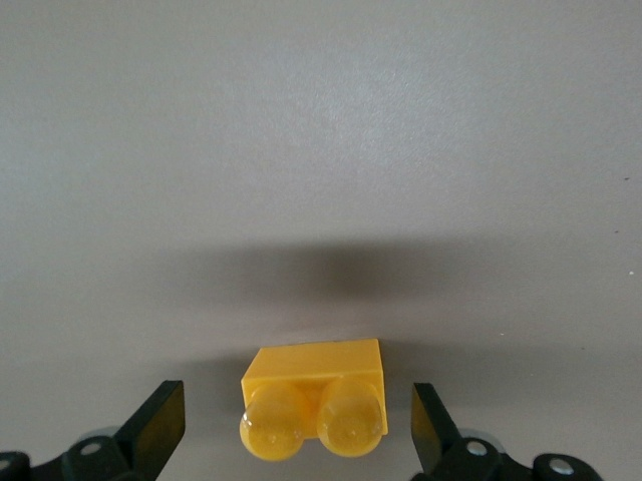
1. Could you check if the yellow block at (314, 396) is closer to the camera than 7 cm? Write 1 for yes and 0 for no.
0
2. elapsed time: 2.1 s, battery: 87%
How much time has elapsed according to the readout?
The elapsed time is 2.1 s.
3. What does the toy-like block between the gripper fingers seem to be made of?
Shiny plastic
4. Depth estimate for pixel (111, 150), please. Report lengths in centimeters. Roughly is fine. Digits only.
19
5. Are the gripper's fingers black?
Yes, the gripper's fingers are black.
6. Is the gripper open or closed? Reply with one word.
Open
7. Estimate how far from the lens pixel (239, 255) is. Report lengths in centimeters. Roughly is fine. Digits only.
20
